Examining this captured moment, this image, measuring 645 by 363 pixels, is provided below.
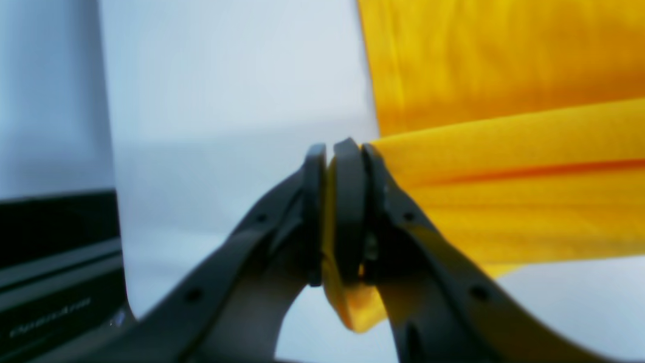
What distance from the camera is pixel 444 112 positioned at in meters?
0.231

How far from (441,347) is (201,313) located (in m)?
0.046

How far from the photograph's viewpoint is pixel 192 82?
0.321m

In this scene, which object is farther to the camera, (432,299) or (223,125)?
(223,125)

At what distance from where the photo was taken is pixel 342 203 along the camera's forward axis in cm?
9.0

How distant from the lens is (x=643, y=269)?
0.188 meters

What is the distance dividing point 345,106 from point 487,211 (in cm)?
13.2

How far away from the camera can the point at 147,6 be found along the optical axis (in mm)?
335

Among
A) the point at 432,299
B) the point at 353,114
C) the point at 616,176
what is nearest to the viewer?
the point at 432,299

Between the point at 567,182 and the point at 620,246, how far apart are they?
0.164 ft

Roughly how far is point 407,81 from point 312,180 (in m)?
0.174

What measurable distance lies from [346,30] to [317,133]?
82 millimetres

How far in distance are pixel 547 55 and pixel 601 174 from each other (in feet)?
0.270

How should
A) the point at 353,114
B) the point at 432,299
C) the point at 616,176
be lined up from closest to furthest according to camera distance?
the point at 432,299
the point at 616,176
the point at 353,114

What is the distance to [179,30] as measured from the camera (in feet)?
1.056

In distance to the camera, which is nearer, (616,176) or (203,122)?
(616,176)

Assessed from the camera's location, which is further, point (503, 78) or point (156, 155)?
point (156, 155)

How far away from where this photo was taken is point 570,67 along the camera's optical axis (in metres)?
0.199

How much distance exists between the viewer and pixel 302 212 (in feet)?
0.290

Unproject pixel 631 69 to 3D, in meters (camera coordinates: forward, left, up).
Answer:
(0.186, -0.186, 0.068)

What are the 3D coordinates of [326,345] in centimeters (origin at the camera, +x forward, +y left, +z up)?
(28.6, -0.4, -14.3)

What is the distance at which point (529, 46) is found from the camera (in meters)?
0.207

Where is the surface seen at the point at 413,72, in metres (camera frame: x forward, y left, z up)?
(0.235, -0.066, 0.078)
